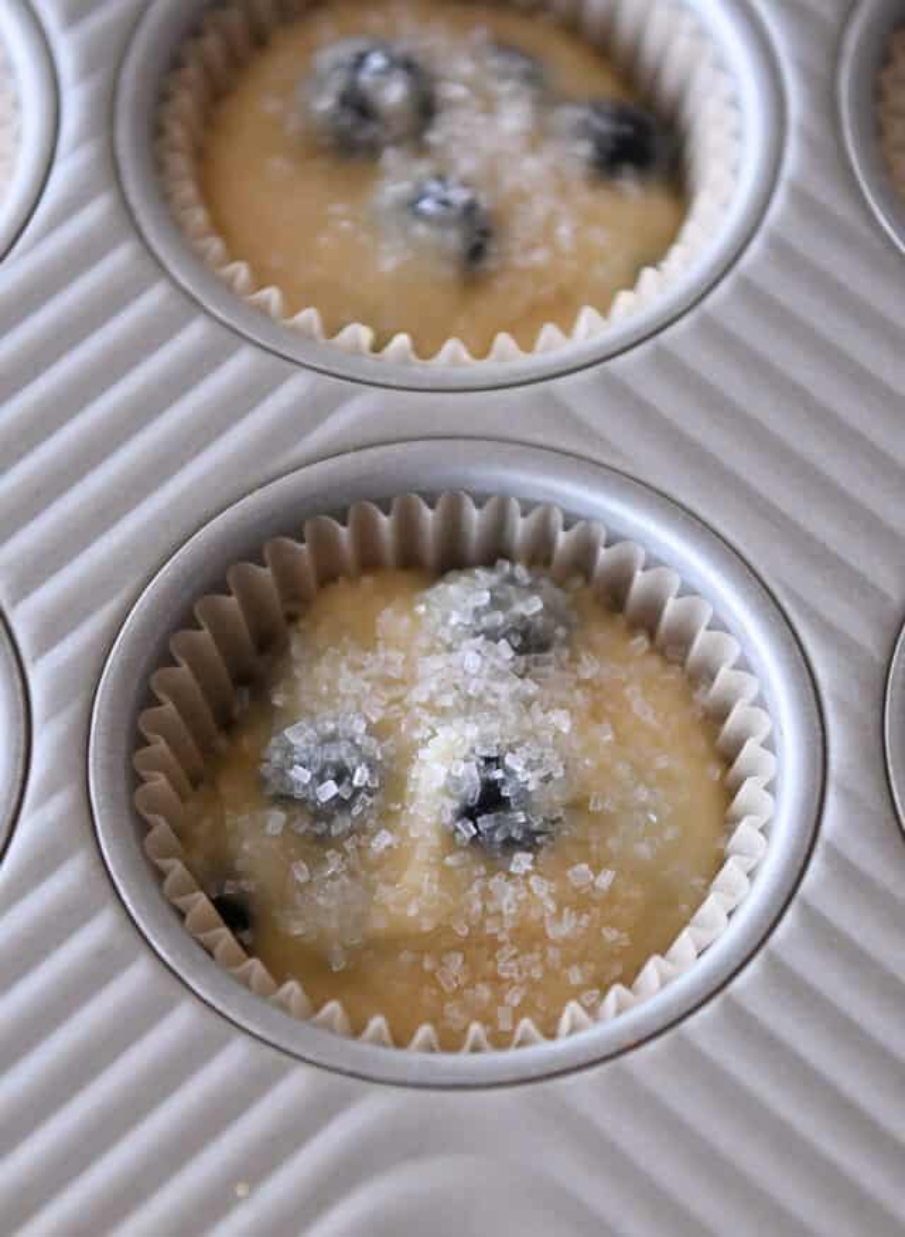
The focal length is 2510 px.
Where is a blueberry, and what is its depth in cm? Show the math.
Pixel: (505, 608)
Edges: (431, 594), (573, 621)
Span in pixels = √((573 − 431)² + (621 − 594)²) = 145 px
Real span ≈ 1.5 cm
Depth = focal length × real span / span in pixels = 2510 × 1.5 / 145 = 26.0 cm
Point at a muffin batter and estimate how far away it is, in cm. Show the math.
Pixel: (440, 839)
Edges: (185, 851), (720, 762)
Span in pixels = √((720 − 185)² + (851 − 762)²) = 542 px
Real span ≈ 5.6 cm
Depth = focal length × real span / span in pixels = 2510 × 5.6 / 542 = 25.9 cm
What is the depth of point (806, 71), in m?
0.29
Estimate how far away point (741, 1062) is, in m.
0.24
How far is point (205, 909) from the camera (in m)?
0.25
